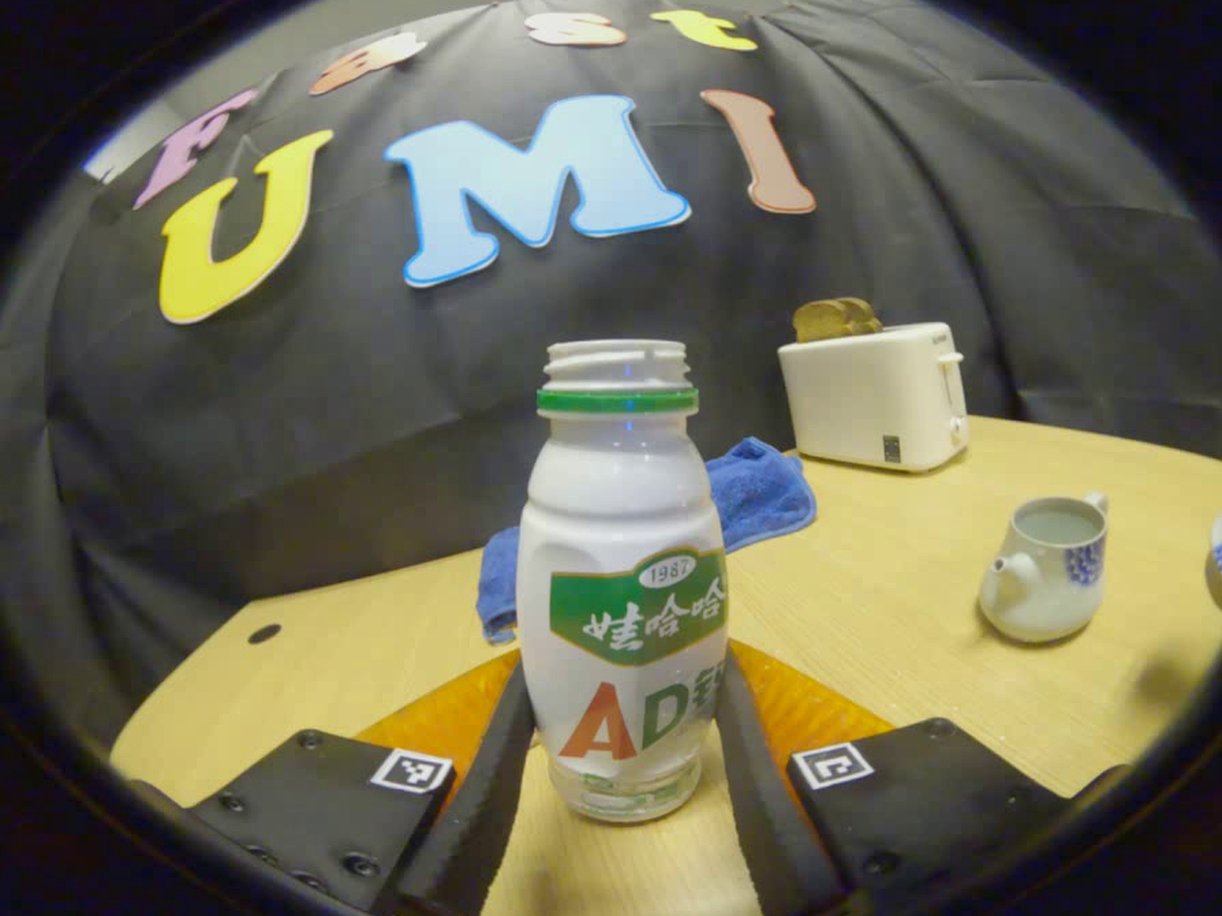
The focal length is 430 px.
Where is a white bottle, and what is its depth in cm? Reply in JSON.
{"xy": [620, 565], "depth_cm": 8.5}
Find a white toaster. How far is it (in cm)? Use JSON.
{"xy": [875, 385], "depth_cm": 39.1}
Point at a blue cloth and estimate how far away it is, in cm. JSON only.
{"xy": [759, 490], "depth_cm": 41.0}
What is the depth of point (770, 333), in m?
0.541
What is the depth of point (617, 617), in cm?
8.6
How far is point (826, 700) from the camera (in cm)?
8.8
